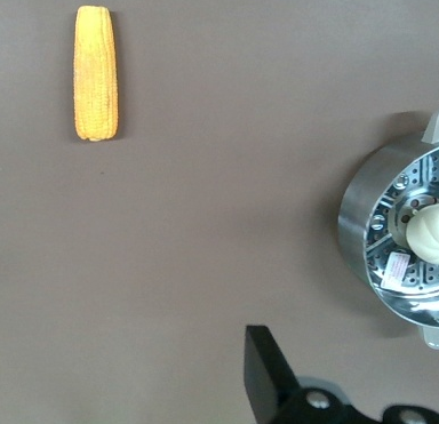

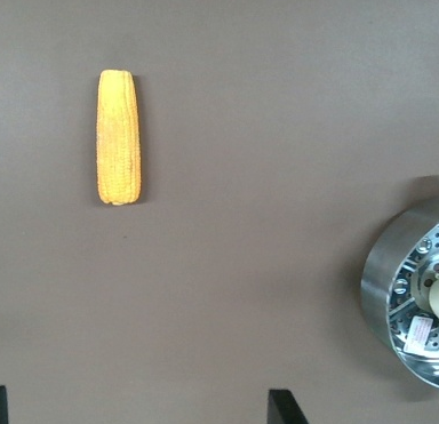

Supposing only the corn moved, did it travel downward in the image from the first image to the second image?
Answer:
Yes
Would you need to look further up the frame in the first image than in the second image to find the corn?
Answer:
Yes
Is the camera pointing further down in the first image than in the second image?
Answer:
Yes
